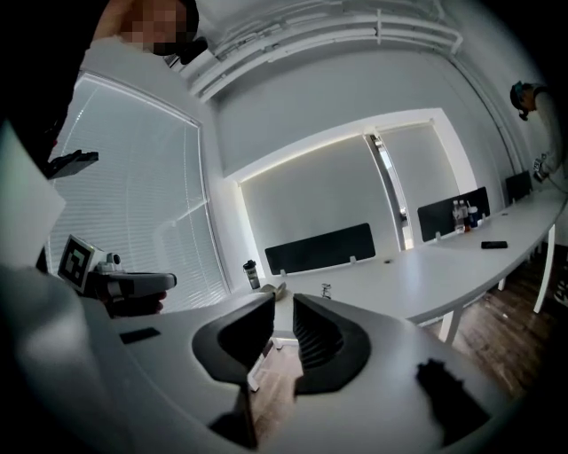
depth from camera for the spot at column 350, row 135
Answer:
99.5 centimeters
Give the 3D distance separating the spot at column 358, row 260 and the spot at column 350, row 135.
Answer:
107.1 centimeters
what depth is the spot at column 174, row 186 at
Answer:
77.1 centimeters
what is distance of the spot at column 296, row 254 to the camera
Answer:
100.2 centimeters
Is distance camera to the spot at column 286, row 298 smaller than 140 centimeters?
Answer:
yes
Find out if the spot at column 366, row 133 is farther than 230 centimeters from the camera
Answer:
no
